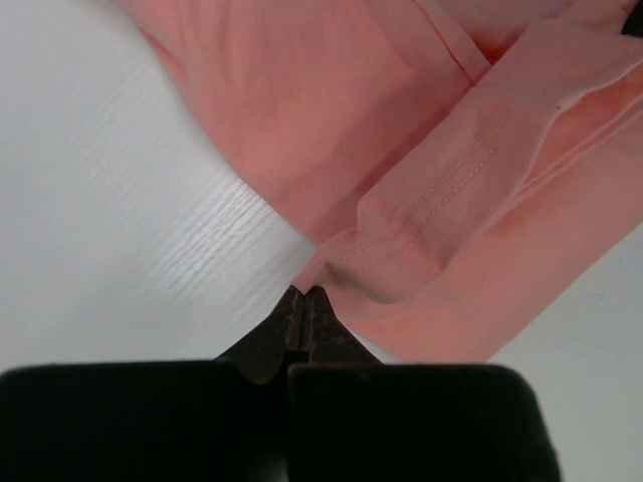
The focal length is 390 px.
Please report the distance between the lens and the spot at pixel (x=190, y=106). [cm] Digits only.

19.4

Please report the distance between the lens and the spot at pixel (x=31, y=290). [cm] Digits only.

22.7

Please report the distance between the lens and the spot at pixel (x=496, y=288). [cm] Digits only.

20.1

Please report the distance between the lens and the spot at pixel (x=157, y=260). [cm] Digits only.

22.5

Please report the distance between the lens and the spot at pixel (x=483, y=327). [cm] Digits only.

21.0

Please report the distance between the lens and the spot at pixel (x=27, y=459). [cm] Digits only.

3.0

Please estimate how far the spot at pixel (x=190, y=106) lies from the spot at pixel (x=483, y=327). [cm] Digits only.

19.0

